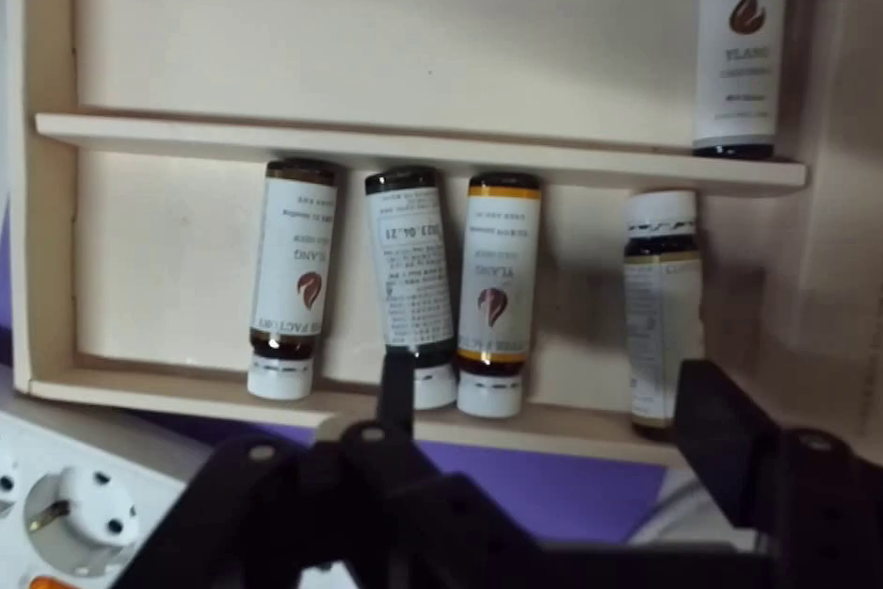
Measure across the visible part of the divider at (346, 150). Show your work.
Real span: about 24.2 cm
Endpoints: (36, 130), (808, 182)
Span in the image = sqrt((808 - 36)^2 + (182 - 130)^2) = 774 px
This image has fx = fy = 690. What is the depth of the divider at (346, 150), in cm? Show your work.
Depth = focal length * real span / span in the image = 690 * 24.2 / 774 = 21.6 cm
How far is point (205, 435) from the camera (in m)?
0.257
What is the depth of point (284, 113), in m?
0.239
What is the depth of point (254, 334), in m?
0.229
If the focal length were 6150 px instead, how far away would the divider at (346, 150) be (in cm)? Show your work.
Depth = focal length * real span / span in the image = 6150 * 24.2 / 774 = 192.3 cm
